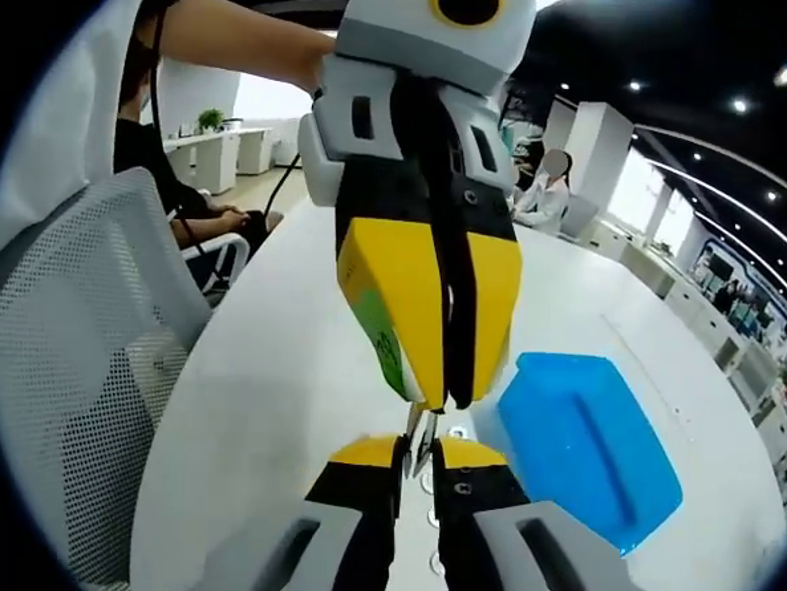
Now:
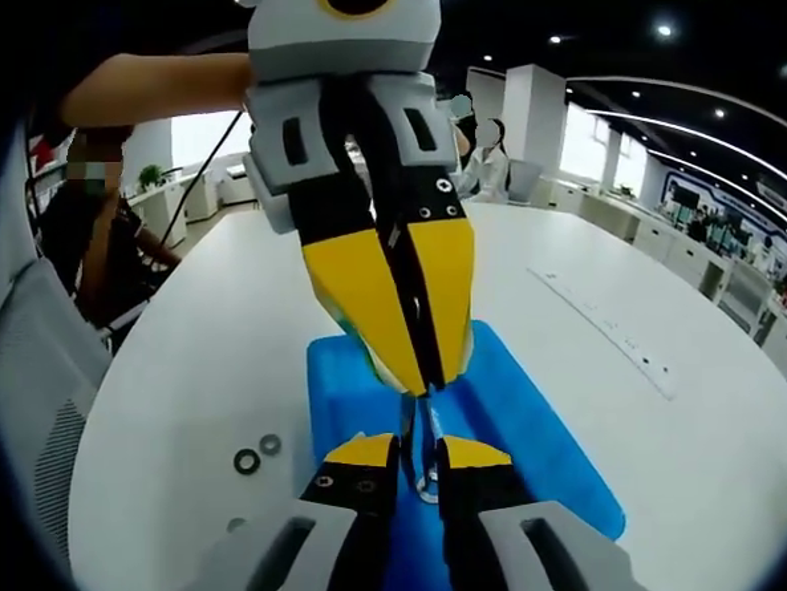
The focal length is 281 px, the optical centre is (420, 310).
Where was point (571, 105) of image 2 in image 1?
[632, 151]
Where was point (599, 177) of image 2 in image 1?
[643, 228]
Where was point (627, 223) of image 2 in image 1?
[660, 280]
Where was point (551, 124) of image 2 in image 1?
[612, 166]
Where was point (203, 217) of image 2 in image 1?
[254, 172]
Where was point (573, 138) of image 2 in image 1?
[628, 184]
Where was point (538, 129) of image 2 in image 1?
[597, 168]
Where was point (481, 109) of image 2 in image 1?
[549, 137]
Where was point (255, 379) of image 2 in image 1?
hidden
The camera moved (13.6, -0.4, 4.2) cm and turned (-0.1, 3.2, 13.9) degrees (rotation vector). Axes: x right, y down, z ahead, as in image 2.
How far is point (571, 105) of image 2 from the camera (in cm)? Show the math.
Match in image 1: (632, 151)
Lens distortion: too large to triangulate
Depth by eye: about 348.1 cm
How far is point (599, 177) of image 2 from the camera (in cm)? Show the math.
Match in image 1: (643, 228)
Lens distortion: too large to triangulate
Depth by eye: about 431.1 cm
